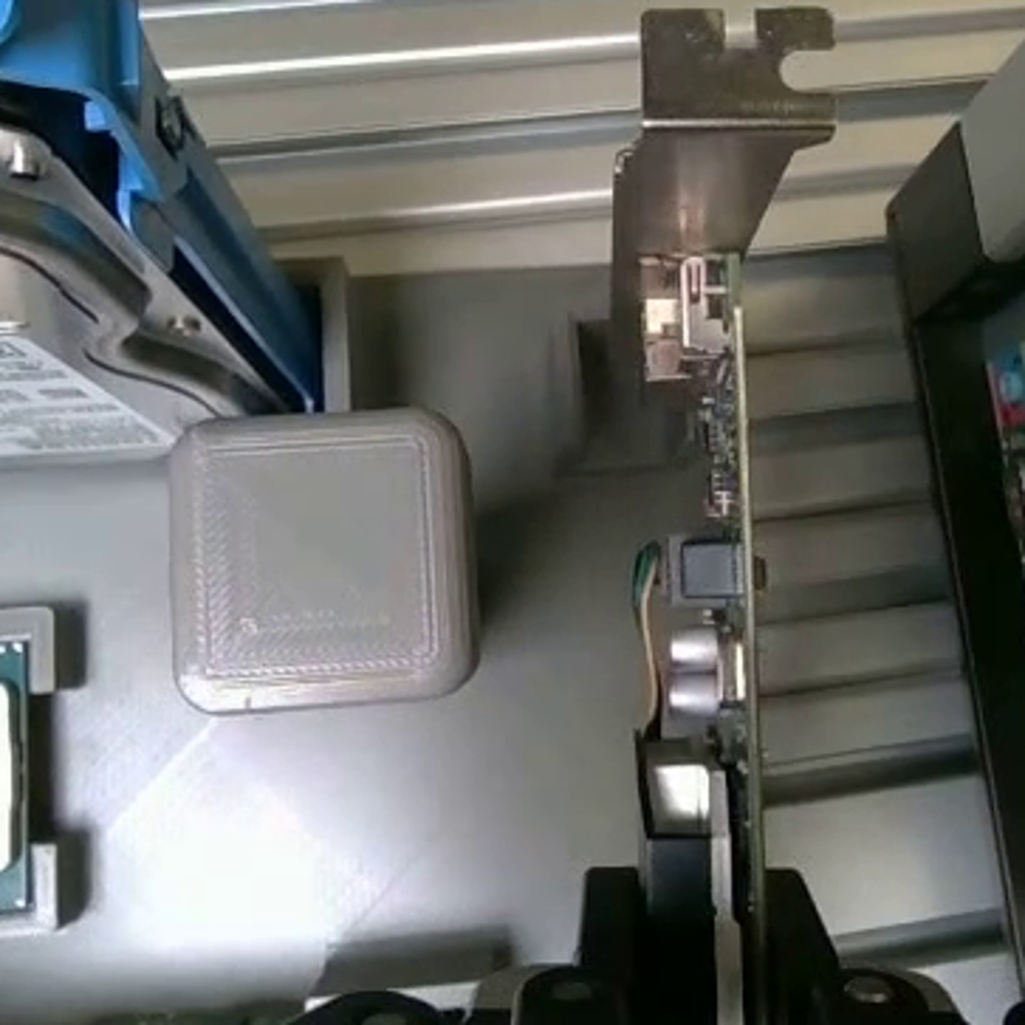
<question>With x increasing toward the image's left edge, which of the grey block at pixel x=323, y=566 or the gpu has the larger x?</question>
<answer>The grey block.</answer>
<question>Which of the image's two halves, right or left, should you print if you want the gpu out of the print?</question>
<answer>Left.</answer>
